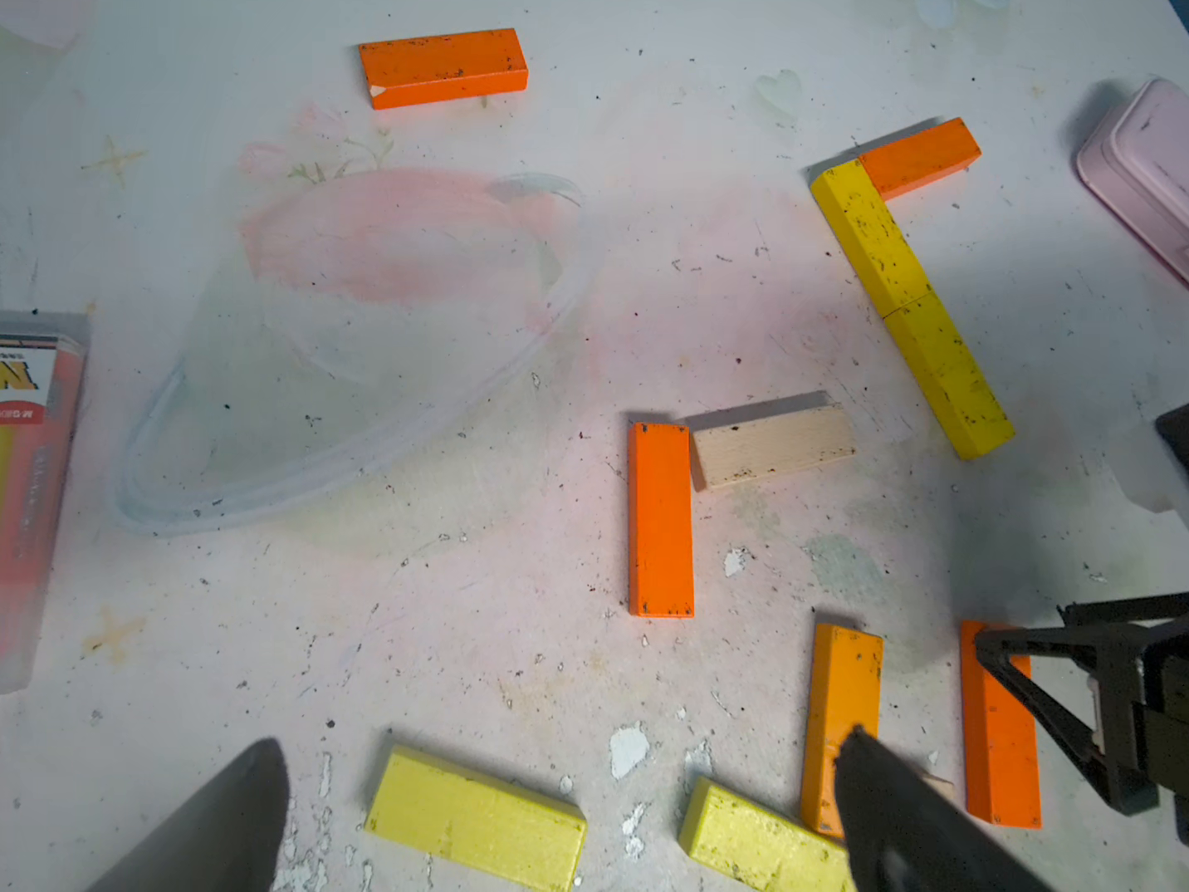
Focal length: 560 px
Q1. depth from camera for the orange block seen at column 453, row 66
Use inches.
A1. I'd say 12.2 inches.

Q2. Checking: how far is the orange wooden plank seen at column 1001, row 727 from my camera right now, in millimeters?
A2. Its depth is about 277 millimeters.

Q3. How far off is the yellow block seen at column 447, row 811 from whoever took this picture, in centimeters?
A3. I'd estimate 23.2 centimeters.

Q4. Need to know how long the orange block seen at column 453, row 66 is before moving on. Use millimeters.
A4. Best guess, 87 millimeters.

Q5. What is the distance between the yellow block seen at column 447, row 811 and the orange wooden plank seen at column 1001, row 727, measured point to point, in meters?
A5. approx 0.269 meters

